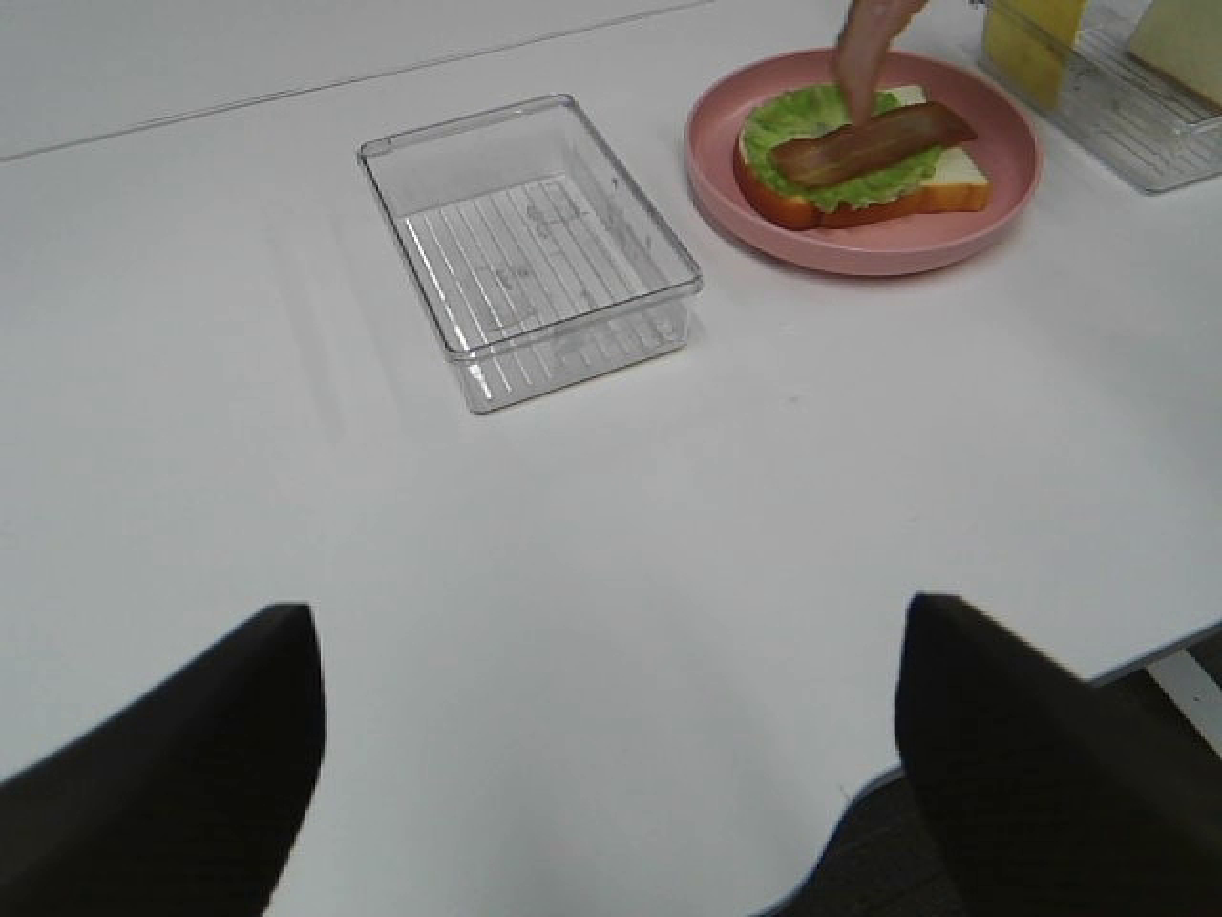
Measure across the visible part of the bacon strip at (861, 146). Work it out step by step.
Real size ≈ 11.7 cm
Edge pixels: (780, 171), (959, 118)
Size in the image = √((959 − 780)² + (171 − 118)²) = 187 px
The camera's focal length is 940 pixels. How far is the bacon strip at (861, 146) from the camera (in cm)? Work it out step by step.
Depth = focal length × real size / size in the image = 940 × 11.7 / 187 = 58.8 cm
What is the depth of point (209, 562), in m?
0.420
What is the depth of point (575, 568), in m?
0.413
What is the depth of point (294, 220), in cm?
58.0
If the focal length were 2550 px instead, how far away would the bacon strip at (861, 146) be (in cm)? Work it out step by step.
Depth = focal length × real size / size in the image = 2550 × 11.7 / 187 = 159.5 cm
